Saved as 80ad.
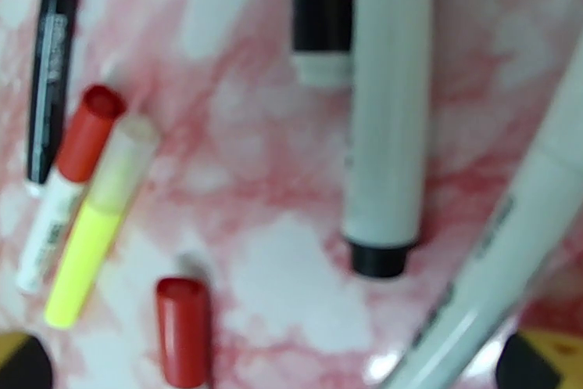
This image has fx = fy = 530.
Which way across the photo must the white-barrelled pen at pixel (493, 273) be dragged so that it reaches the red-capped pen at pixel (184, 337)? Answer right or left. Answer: Left
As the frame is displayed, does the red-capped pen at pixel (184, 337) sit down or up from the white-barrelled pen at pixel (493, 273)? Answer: Down
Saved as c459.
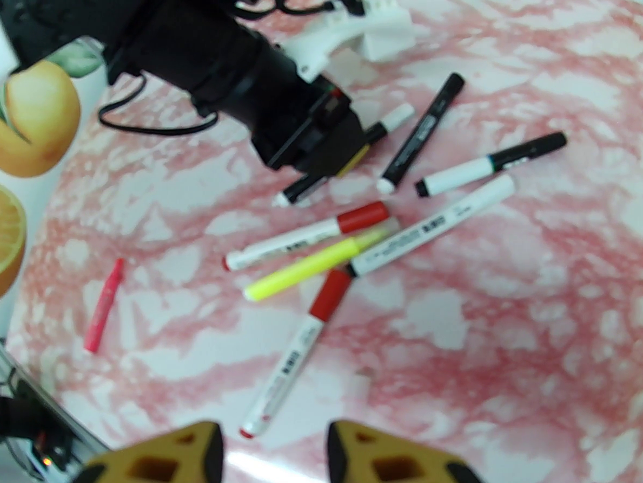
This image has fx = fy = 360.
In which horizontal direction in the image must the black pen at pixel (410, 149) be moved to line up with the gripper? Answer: Left
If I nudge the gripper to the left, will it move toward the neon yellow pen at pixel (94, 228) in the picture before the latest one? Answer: Yes
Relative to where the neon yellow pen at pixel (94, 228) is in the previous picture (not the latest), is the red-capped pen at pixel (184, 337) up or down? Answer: Down
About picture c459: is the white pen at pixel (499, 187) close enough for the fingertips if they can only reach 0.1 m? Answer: No
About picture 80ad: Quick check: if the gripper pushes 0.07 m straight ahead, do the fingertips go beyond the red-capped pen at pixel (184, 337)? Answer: Yes
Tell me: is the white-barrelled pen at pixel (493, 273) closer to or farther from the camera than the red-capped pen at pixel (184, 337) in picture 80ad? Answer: Closer
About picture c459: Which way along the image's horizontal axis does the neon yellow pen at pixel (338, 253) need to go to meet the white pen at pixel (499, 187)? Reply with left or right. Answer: Right
